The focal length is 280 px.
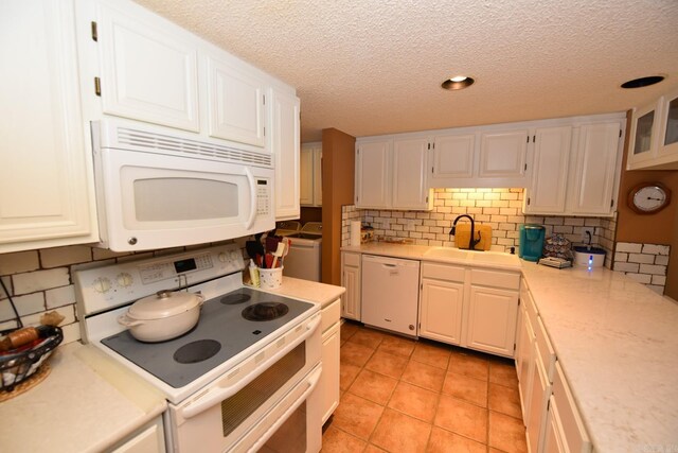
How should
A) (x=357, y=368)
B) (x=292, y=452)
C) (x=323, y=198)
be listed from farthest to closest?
(x=323, y=198) > (x=357, y=368) > (x=292, y=452)

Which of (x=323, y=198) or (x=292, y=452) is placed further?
(x=323, y=198)

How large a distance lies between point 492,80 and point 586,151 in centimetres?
134

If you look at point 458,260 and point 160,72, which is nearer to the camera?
point 160,72

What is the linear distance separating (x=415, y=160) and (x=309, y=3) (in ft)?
7.02

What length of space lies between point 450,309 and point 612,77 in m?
1.98

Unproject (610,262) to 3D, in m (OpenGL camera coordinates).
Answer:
(2.16, -0.29, -2.22)

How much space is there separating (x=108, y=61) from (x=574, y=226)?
136 inches

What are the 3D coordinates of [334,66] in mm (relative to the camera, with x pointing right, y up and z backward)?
(-25, 849, -1484)

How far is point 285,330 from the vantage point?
1.28 meters

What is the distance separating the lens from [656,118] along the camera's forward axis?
1795 millimetres

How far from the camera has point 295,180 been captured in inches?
73.2

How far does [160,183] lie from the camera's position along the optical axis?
1.05m

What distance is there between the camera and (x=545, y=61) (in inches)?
54.5

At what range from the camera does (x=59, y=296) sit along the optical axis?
3.71ft

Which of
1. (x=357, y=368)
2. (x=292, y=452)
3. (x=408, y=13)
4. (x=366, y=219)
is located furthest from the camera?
(x=366, y=219)

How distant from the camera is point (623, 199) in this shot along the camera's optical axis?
2.17 m

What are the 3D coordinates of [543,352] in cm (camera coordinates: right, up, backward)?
(102, -63, -139)

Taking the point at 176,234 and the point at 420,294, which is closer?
the point at 176,234

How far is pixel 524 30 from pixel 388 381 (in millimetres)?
2379

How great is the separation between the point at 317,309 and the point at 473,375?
5.60ft

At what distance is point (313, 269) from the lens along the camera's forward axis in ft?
10.1

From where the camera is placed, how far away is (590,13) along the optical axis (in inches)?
40.5
